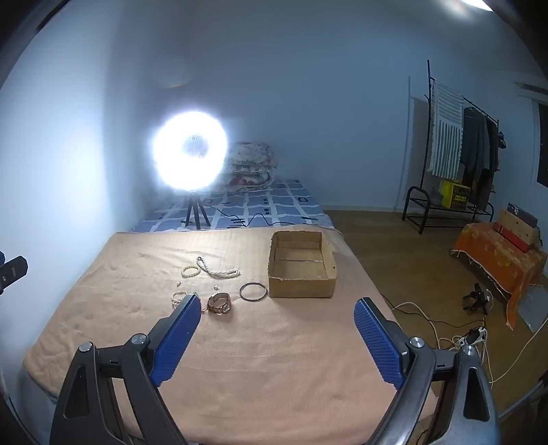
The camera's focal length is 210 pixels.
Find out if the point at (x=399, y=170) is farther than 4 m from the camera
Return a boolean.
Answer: false
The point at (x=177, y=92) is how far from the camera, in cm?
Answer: approximately 125.3 cm
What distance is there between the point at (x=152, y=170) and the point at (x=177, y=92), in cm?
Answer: approximately 76.3 cm
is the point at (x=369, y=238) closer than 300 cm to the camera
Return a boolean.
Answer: true
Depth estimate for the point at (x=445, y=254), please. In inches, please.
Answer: approximately 50.4 in
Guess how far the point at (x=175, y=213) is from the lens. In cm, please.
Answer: approximately 106.1 cm
